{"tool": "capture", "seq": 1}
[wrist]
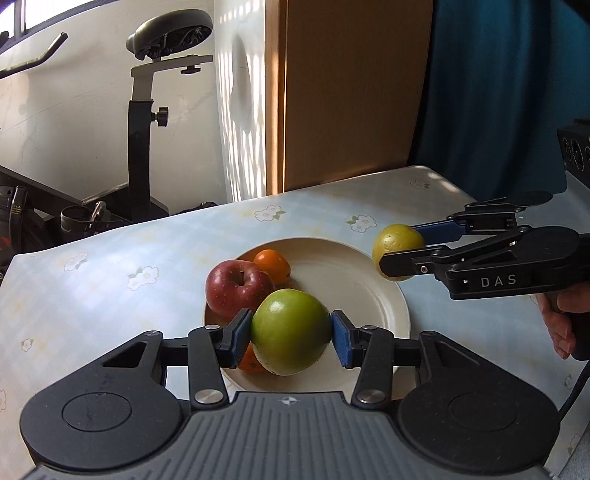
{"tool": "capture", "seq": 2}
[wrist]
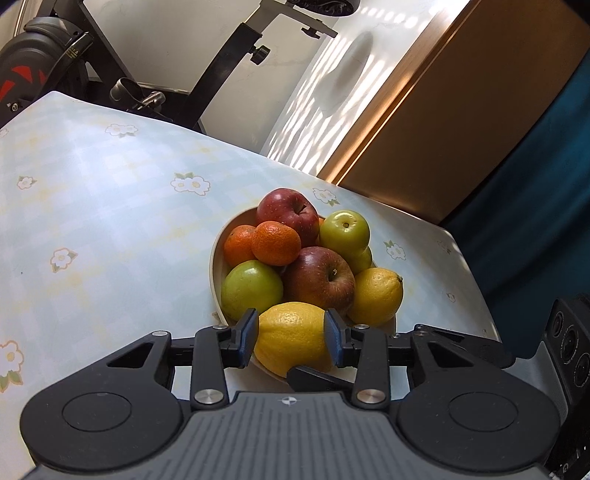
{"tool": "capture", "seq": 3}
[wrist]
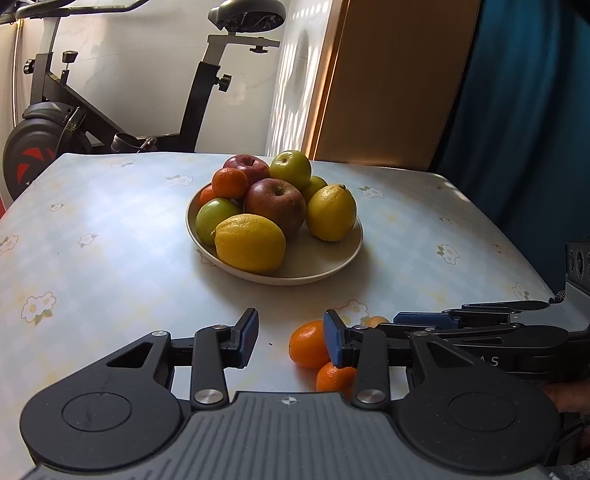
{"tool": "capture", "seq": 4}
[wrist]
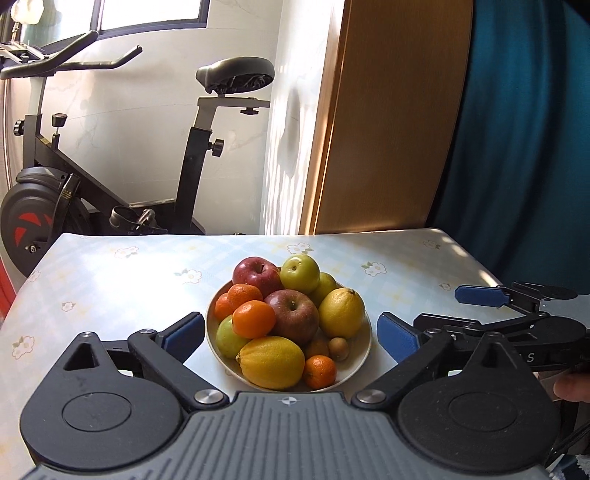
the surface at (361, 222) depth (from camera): 59.6 cm.
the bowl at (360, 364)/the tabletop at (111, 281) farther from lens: The tabletop.
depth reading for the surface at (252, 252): 46.3 cm.
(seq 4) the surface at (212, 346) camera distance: 26.7 cm.
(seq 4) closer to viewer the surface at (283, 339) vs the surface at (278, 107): The surface at (283, 339).
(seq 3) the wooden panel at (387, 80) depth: 44.4 cm.
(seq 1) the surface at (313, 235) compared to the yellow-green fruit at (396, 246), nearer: The yellow-green fruit at (396, 246).
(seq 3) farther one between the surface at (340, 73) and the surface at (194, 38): The surface at (194, 38).
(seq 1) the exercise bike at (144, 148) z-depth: 59.8 cm.
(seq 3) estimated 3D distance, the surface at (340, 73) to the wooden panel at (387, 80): 10.0 cm.
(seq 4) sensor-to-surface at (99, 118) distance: 77.3 cm.
